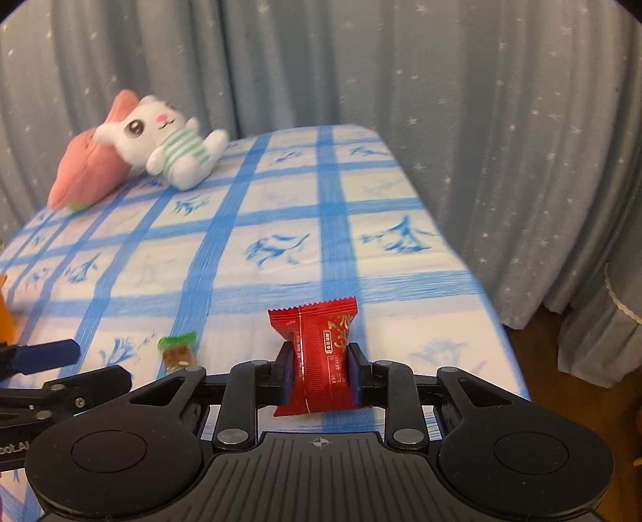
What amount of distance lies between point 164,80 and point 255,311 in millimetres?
534

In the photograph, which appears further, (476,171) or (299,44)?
(476,171)

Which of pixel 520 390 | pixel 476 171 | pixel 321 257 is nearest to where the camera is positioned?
pixel 520 390

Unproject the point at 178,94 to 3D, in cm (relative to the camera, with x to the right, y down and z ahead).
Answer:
(-27.9, -36.1, 46.3)

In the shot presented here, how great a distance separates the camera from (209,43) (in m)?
0.421

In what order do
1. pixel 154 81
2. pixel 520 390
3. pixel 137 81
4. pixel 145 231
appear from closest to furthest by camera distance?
1. pixel 520 390
2. pixel 145 231
3. pixel 154 81
4. pixel 137 81

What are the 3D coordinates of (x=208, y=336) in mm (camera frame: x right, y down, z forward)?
(-79, 41, 201)

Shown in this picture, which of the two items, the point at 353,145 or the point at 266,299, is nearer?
the point at 266,299

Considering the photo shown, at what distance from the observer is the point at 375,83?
0.526m

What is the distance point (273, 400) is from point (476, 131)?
2.482ft

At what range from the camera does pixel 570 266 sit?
837 mm

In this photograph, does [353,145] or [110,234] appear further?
[353,145]

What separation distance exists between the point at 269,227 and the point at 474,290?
0.192 metres

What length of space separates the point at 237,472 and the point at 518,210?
3.139 ft

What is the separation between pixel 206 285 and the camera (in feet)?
0.777

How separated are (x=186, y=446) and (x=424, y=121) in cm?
68.5

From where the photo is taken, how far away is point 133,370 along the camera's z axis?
0.597 ft

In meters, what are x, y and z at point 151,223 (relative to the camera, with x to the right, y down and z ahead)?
(-0.209, -0.067, 0.326)

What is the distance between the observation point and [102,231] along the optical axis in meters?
0.335

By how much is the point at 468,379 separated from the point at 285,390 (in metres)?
0.058

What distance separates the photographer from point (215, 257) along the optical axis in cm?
26.2

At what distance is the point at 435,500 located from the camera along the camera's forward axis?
0.038 metres

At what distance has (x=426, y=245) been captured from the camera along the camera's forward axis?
244 mm
